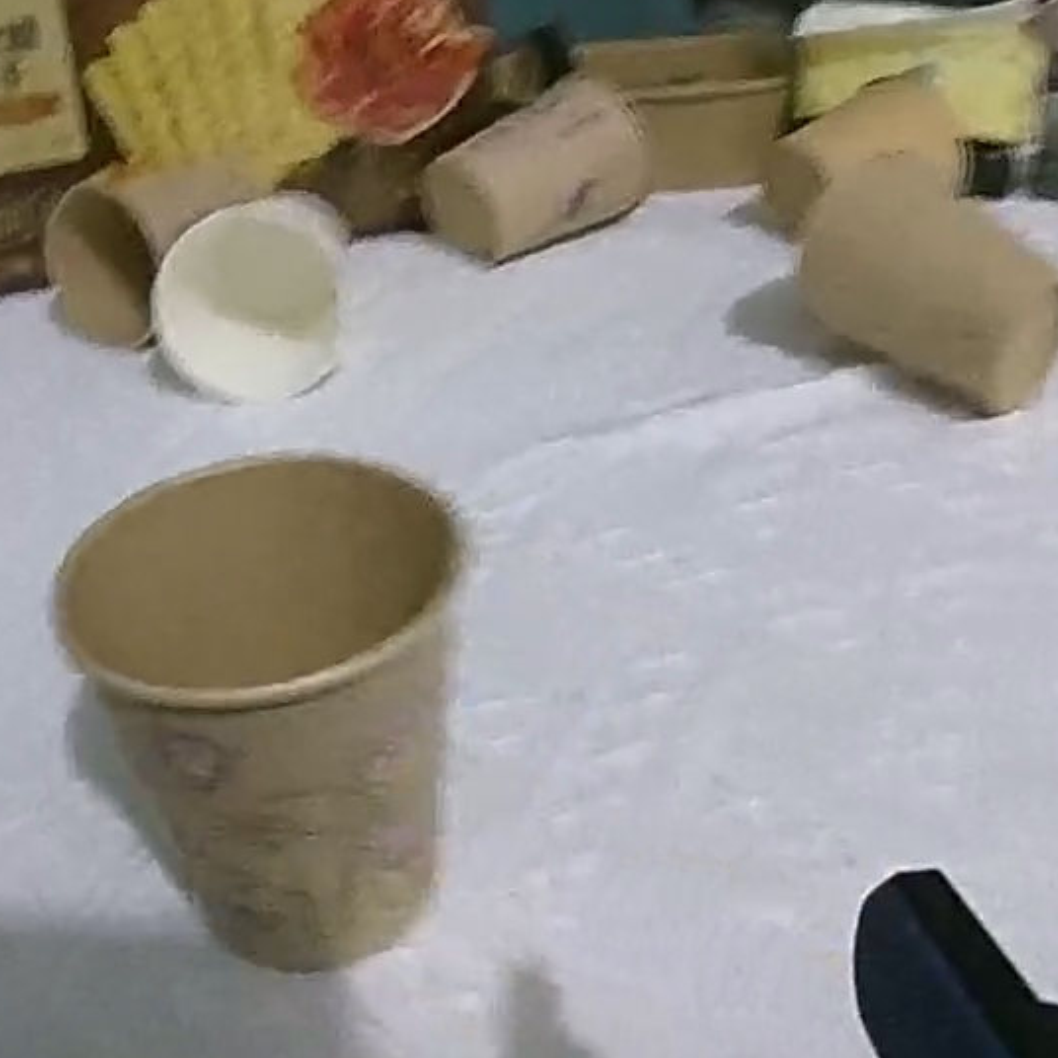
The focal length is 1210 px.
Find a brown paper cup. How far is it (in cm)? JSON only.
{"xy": [277, 717], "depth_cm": 18.6}
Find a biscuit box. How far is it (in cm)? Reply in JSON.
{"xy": [149, 6], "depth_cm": 50.9}
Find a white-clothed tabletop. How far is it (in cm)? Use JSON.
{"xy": [879, 638], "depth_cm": 29.6}
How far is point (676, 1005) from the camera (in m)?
0.217
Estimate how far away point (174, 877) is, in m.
0.259
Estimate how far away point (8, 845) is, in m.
0.271
